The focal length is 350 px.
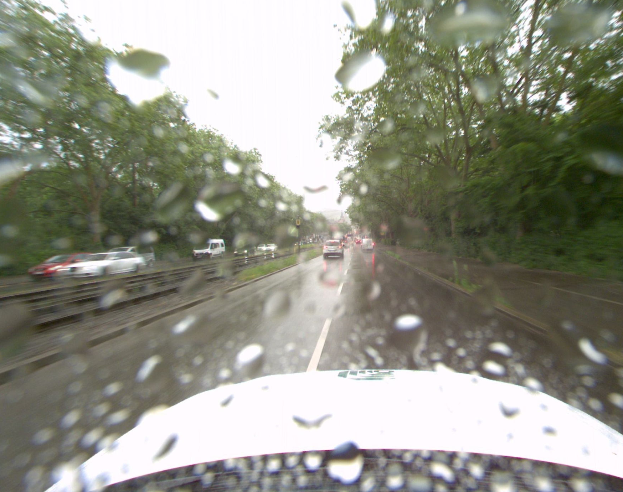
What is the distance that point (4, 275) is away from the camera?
84.1 ft

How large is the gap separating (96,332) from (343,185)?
1719 inches

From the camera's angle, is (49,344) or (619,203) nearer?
(49,344)

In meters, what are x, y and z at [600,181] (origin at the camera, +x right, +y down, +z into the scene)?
(9.89, -2.18, 10.48)

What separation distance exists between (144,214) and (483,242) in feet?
122

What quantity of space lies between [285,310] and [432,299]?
11.9 ft

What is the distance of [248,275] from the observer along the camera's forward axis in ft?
48.5

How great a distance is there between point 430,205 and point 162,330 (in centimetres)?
3856

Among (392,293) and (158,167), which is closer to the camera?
(392,293)

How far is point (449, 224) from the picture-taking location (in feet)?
91.7

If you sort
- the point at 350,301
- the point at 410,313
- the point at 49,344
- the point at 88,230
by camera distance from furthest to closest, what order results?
the point at 88,230
the point at 350,301
the point at 410,313
the point at 49,344

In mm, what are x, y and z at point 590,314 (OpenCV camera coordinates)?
(4931, 1196, 5468)

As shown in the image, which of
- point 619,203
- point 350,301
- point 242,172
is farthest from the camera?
point 242,172

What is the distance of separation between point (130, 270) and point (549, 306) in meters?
21.9

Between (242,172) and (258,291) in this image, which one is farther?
(242,172)

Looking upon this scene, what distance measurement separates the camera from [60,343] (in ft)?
19.2

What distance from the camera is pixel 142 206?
138 ft

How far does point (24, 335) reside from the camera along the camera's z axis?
653 centimetres

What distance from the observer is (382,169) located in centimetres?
3912

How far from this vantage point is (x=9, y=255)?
86.5 feet

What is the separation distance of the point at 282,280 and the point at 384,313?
7.34 meters

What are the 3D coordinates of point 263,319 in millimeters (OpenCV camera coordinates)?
(-887, 1415, 7065)

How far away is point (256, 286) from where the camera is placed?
1243 centimetres
